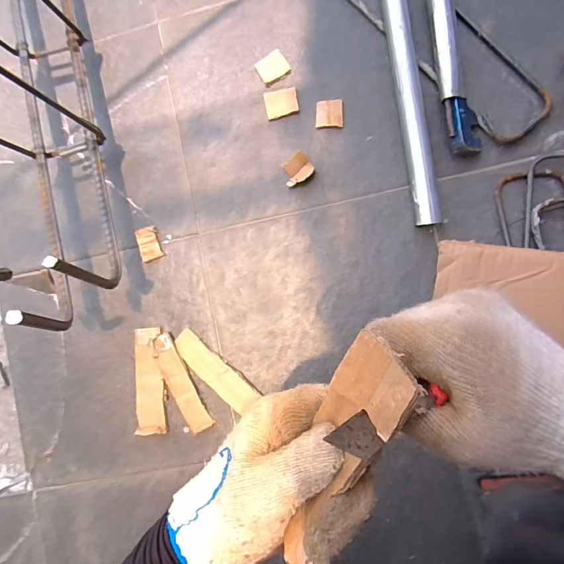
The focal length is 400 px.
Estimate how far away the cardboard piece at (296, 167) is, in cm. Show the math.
Endpoints: (286, 186), (313, 166)
Actual size: about 4.3 cm
Size in pixels = sqrt((313 - 286)^2 + (186 - 166)^2) = 34 px
Depth = focal length * actual size / size in pixels = 400 * 4.3 / 34 = 50.6 cm
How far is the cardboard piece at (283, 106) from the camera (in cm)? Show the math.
Endpoints: (265, 107), (297, 100)
Actual size: about 4.3 cm
Size in pixels = sqrt((297 - 265)^2 + (107 - 100)^2) = 33 px
Depth = focal length * actual size / size in pixels = 400 * 4.3 / 33 = 52.1 cm
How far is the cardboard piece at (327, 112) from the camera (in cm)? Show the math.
Endpoints: (330, 99), (330, 128)
Actual size: about 3.6 cm
Size in pixels = 128 - 99 = 29 px
Depth = focal length * actual size / size in pixels = 400 * 3.6 / 29 = 49.7 cm
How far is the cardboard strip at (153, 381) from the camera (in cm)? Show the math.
Endpoints: (150, 327), (151, 435)
Actual size: about 14.1 cm
Size in pixels = sqrt((151 - 150)^2 + (435 - 327)^2) = 108 px
Depth = focal length * actual size / size in pixels = 400 * 14.1 / 108 = 52.2 cm
